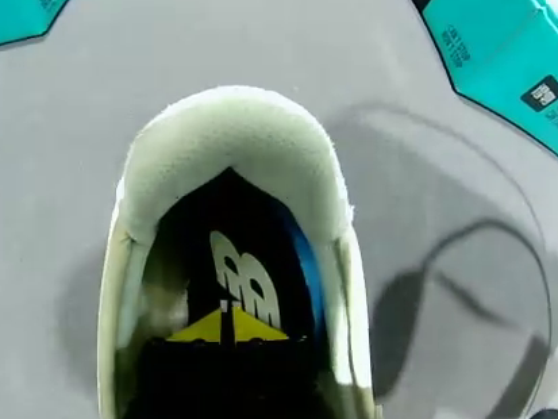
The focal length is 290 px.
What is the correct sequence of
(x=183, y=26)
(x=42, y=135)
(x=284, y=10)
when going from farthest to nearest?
1. (x=284, y=10)
2. (x=183, y=26)
3. (x=42, y=135)

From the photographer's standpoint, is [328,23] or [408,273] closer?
[408,273]

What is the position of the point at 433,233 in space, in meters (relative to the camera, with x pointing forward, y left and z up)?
(0.193, -0.117, -0.017)

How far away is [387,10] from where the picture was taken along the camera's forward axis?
0.250 m

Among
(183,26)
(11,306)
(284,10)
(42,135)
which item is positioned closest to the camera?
(11,306)

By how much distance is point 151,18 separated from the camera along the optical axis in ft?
0.600

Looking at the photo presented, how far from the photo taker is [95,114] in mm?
156

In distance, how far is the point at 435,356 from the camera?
6.85 inches

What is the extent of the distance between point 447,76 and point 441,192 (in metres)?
0.142

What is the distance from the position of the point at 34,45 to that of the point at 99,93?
0.373 feet

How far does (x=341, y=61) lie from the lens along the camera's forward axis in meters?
0.209

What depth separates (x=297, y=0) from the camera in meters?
0.220

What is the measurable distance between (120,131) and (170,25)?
0.105 meters

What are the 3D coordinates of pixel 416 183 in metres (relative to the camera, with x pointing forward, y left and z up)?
(0.198, -0.105, 0.019)

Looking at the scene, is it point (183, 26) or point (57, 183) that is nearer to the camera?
point (57, 183)

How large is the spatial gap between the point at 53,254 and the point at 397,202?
0.749 ft

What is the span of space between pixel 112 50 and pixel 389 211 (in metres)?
0.236

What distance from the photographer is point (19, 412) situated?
95mm

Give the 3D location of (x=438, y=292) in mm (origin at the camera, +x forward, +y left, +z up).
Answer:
(184, -122, -60)

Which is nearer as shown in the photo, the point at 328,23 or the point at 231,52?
the point at 231,52

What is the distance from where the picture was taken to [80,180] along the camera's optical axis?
145 mm

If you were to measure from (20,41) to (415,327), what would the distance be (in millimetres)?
416

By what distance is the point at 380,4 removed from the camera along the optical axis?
0.822 feet
